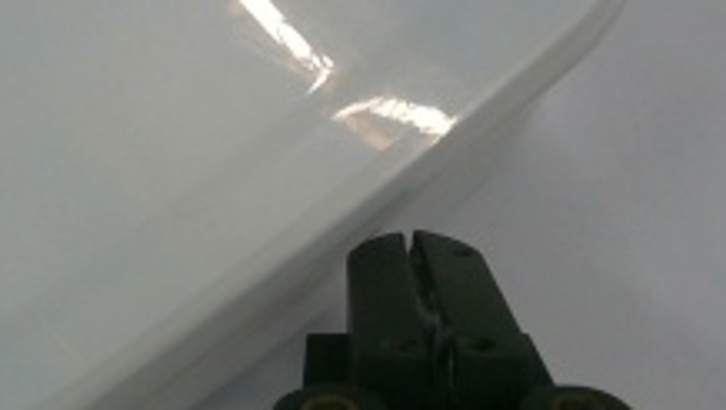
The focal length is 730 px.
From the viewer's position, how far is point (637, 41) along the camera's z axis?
0.157 meters

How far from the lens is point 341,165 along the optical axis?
0.461 feet

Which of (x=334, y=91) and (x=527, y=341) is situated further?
(x=334, y=91)

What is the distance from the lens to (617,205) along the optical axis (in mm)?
147

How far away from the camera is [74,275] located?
13.9 cm

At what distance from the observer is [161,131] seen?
150 millimetres

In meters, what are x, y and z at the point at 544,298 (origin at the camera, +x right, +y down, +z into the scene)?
(0.036, 0.019, 0.143)

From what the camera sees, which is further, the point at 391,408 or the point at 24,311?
the point at 24,311

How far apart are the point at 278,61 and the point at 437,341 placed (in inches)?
3.51

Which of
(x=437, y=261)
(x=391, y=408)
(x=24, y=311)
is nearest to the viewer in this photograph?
(x=391, y=408)

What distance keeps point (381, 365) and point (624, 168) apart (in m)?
0.092

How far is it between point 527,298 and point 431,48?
0.179 ft

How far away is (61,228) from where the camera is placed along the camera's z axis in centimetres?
14.3

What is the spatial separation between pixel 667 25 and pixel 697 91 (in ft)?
0.053

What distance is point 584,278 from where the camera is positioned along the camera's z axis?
144 millimetres

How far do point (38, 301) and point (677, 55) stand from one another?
13.9 cm

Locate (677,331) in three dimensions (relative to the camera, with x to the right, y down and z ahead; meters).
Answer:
(0.061, 0.025, 0.140)

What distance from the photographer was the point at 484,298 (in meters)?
0.090

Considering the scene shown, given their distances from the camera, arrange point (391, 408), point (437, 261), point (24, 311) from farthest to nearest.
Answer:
point (24, 311)
point (437, 261)
point (391, 408)

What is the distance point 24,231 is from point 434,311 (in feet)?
0.311

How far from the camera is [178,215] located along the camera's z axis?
0.141m

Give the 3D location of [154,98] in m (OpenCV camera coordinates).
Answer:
(-0.044, -0.022, 0.153)

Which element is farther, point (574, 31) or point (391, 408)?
point (574, 31)
